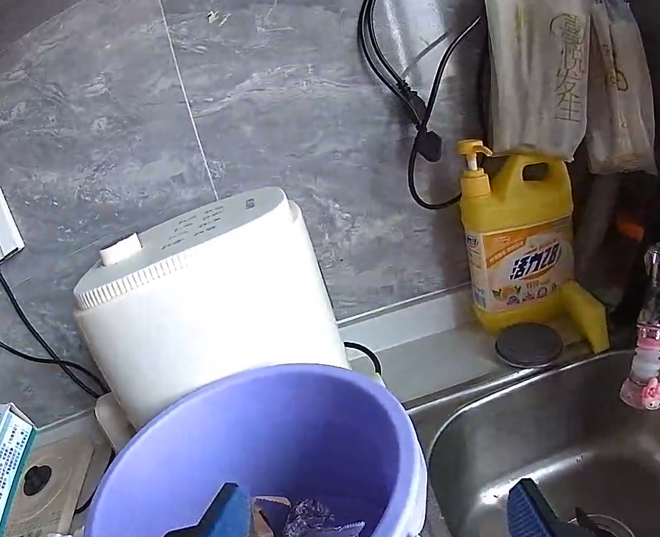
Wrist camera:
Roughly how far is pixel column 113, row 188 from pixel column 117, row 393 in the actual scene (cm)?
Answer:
26.5 cm
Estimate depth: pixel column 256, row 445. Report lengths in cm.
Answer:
29.7 cm
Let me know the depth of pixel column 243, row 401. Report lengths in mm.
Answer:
289 mm
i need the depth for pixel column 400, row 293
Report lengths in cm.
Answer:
57.1 cm
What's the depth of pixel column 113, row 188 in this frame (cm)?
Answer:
47.5 cm
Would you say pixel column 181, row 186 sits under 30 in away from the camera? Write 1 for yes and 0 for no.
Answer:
1
